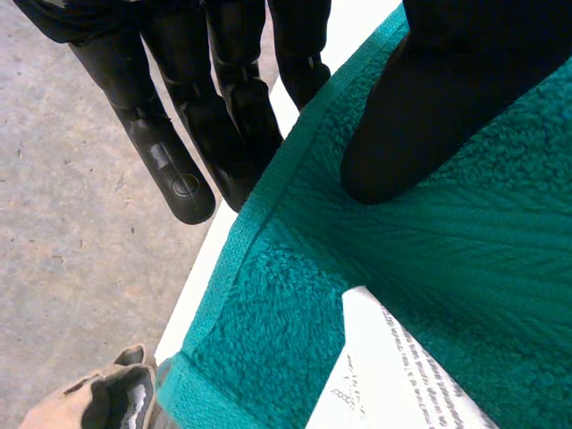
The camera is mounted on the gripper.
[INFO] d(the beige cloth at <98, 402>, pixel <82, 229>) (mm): 328
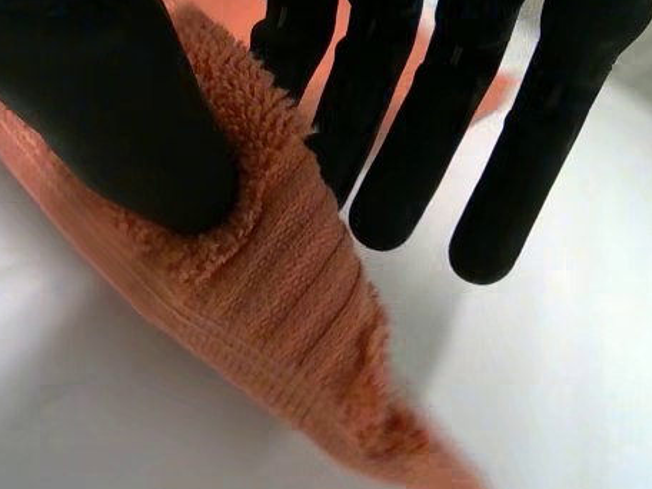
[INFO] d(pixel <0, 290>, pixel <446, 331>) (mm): 131
